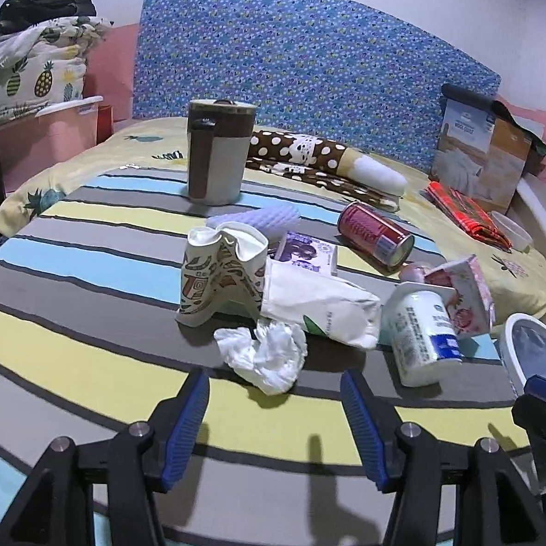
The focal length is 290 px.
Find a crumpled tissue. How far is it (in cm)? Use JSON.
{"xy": [264, 352], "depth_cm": 15.0}
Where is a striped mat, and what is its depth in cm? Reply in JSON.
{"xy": [46, 333], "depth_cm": 16.1}
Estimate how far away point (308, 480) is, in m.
0.13
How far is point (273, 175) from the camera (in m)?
0.71
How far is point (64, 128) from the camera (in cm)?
65.7
